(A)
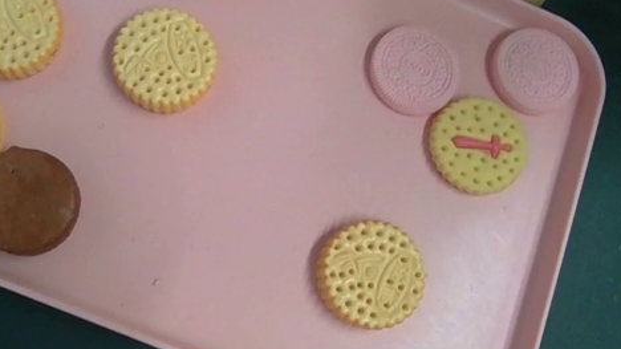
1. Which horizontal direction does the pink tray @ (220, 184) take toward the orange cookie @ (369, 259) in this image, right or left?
Right.
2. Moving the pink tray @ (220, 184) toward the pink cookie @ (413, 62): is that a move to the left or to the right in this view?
Right.
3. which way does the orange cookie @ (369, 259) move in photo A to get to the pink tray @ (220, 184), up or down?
Up.
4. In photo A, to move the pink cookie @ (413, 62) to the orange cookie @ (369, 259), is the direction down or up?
Down.
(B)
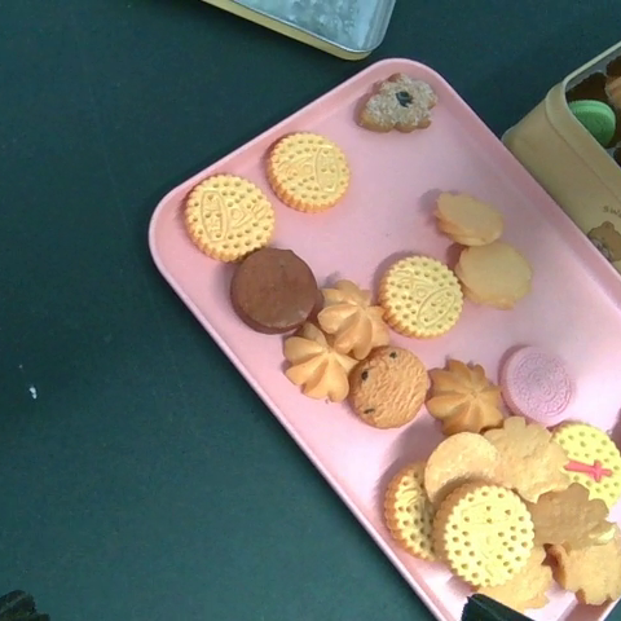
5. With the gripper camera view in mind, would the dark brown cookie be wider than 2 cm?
Yes.
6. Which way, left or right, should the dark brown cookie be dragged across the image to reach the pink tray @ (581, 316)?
Right.
